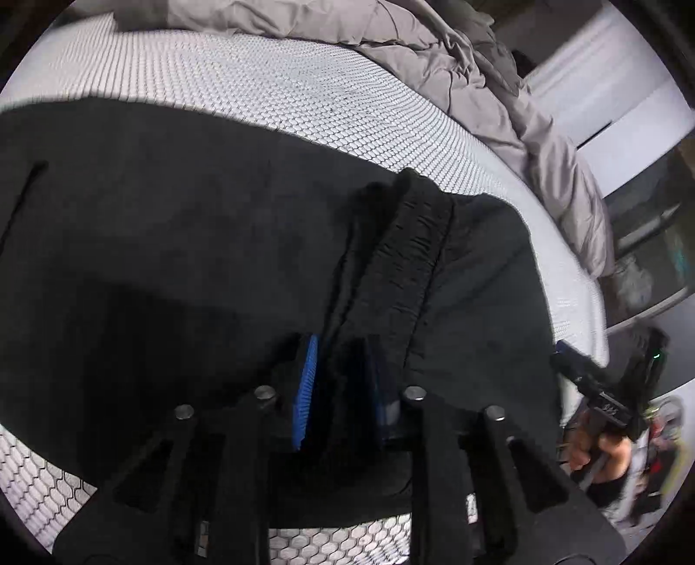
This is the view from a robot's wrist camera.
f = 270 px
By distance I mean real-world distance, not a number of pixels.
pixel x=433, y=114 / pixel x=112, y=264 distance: 579 mm
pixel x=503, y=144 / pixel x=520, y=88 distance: 212 mm
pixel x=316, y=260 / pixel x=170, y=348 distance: 100 mm
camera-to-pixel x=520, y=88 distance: 468 mm
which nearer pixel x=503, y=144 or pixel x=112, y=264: Pixel x=112, y=264
